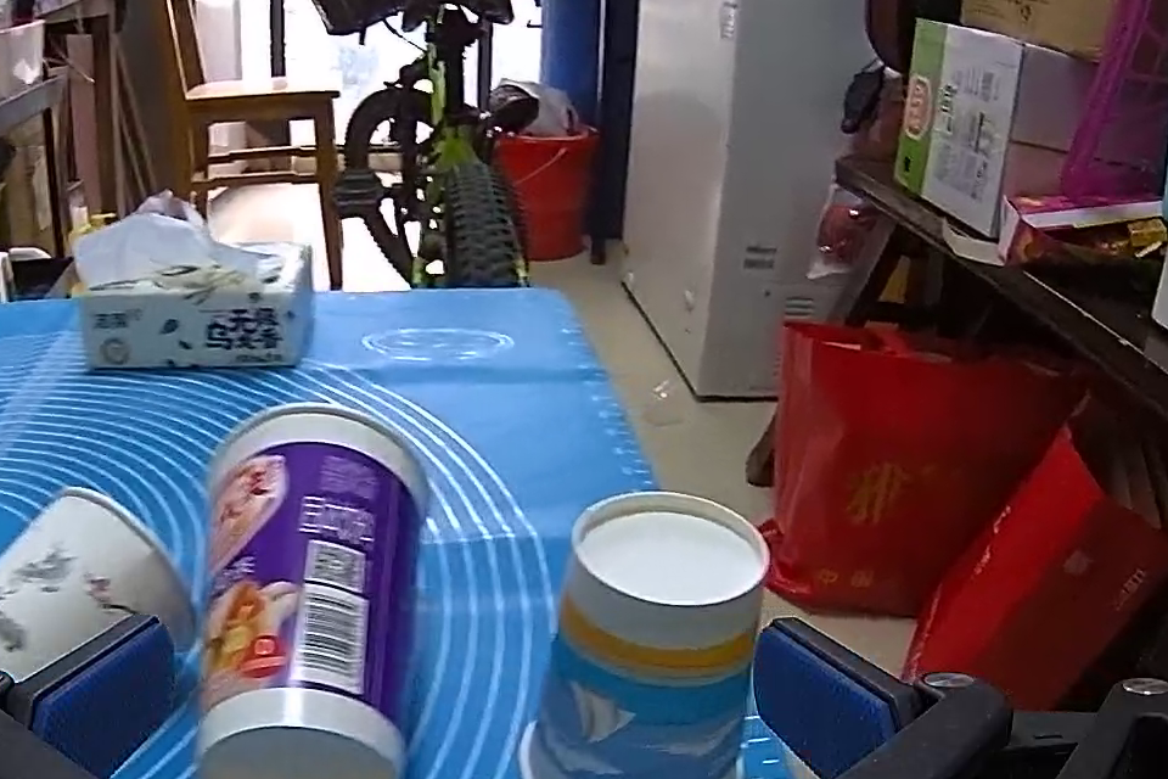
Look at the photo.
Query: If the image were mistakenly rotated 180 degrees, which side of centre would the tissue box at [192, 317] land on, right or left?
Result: Right.
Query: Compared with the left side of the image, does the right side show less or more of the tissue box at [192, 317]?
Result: Less.
